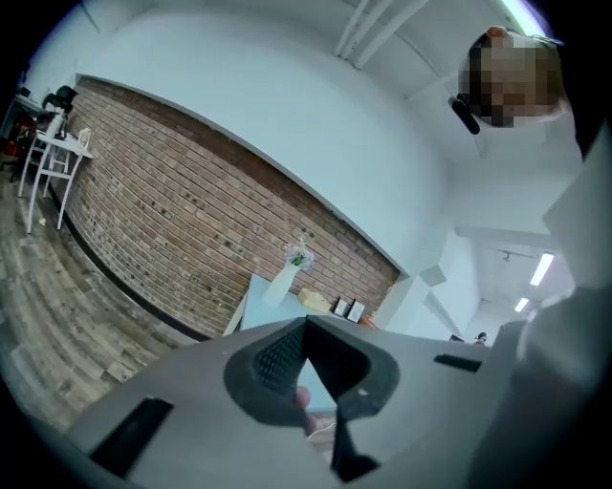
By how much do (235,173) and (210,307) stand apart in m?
0.95

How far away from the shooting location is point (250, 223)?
0.90m

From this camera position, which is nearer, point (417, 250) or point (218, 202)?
point (218, 202)

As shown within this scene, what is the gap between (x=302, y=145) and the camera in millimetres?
799

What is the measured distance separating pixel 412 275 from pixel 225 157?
6.381ft

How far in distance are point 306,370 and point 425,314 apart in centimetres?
235.2

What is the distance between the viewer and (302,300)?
961 mm

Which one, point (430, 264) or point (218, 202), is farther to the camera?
point (430, 264)

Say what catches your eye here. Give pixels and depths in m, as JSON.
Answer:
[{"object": "flowers", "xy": [298, 255], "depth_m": 0.666}, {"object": "vase", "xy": [279, 284], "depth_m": 0.673}]

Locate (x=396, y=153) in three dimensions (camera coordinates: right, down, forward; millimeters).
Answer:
(796, -814, 1023)

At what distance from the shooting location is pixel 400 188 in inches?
42.42

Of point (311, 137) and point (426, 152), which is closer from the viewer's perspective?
point (311, 137)

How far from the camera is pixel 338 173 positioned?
2.934ft

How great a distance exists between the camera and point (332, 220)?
1081 millimetres

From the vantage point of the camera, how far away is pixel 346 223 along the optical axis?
112.5 centimetres

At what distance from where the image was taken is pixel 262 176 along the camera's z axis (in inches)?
34.53

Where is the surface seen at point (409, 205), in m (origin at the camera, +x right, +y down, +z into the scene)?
(0.956, -0.360, 1.138)

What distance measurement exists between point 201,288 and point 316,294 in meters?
0.83
